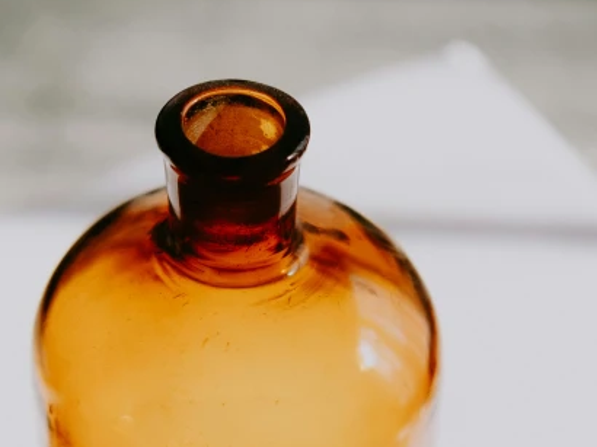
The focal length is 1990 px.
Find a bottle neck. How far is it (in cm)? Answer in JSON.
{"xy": [233, 181], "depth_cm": 32.8}
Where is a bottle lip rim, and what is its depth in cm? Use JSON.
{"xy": [240, 163], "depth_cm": 32.7}
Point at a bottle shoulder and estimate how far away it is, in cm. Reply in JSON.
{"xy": [306, 277], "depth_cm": 36.0}
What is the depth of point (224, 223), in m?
0.341
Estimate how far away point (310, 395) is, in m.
0.361
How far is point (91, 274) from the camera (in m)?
0.368
